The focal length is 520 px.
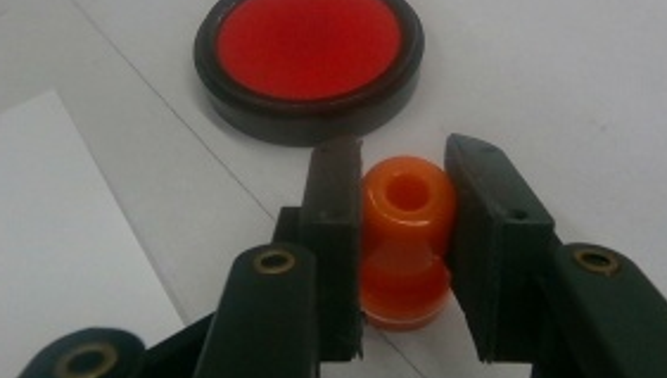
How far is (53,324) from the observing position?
0.393 feet

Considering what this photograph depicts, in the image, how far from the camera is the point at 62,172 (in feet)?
0.472

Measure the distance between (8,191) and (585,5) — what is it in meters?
0.189

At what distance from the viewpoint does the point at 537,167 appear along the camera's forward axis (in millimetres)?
136

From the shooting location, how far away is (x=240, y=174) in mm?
140

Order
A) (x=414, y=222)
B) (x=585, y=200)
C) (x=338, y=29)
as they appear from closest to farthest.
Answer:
(x=414, y=222) → (x=585, y=200) → (x=338, y=29)

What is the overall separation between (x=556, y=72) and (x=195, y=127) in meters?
0.111

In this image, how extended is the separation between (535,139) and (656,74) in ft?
0.162

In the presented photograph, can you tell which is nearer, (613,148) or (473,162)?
(473,162)

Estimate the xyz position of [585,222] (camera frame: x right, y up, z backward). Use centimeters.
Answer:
(6.2, -0.8, -12.5)

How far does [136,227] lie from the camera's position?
5.24 inches

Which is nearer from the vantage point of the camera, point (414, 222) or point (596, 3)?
point (414, 222)

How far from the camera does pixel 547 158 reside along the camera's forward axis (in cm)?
13.7

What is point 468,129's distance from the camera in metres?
0.144

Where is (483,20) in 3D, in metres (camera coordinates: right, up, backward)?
(0.051, 0.058, -0.170)

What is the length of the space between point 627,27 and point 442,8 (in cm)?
6.2

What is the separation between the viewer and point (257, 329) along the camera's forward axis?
60 mm

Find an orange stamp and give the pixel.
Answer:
(402, 236)
